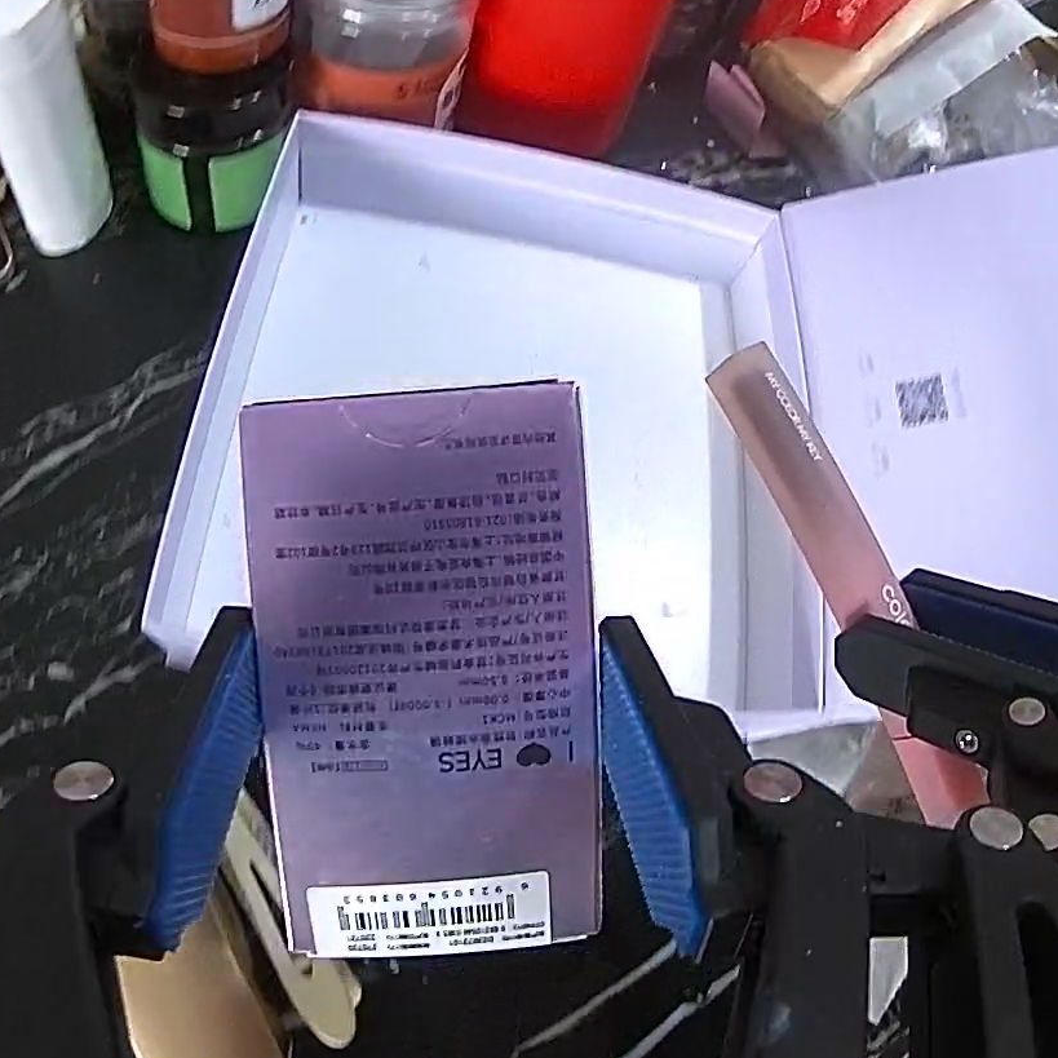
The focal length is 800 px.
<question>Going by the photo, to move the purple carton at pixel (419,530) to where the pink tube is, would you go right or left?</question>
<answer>right</answer>
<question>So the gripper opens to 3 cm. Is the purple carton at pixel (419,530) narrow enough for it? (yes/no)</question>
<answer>no</answer>
